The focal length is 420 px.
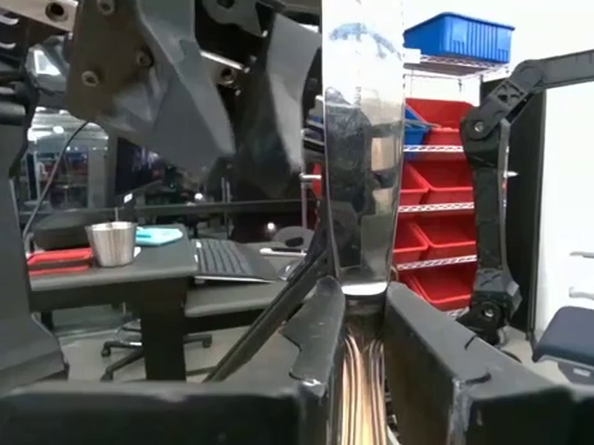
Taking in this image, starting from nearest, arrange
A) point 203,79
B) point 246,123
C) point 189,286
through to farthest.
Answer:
1. point 203,79
2. point 246,123
3. point 189,286

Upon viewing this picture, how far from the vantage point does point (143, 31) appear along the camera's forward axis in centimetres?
12.8

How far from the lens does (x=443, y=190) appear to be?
2.303 m

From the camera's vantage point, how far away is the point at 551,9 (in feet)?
7.695

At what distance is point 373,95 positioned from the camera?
3.57 inches

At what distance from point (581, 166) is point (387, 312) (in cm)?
285.5

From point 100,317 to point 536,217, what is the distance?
309.5cm

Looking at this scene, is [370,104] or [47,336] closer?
[370,104]

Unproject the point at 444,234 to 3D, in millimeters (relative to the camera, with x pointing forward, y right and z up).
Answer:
(2387, 853, -71)

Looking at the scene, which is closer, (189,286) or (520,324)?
(189,286)

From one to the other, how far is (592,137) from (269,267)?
2.334 metres

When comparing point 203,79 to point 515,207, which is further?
point 515,207

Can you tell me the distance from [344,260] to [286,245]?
51.29 inches

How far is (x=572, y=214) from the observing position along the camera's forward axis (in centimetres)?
240.6

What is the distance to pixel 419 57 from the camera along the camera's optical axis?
2.279 meters

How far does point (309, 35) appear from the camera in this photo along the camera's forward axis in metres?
0.162

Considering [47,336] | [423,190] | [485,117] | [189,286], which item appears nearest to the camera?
[47,336]

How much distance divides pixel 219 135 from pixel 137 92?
5.3cm

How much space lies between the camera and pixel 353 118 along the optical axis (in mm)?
91

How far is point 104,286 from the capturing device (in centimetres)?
74.7

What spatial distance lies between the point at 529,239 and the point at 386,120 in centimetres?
270.0

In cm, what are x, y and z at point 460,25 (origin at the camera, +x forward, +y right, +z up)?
(217.1, 85.8, 103.9)

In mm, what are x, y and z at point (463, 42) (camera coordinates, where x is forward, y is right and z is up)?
(2188, 886, 958)
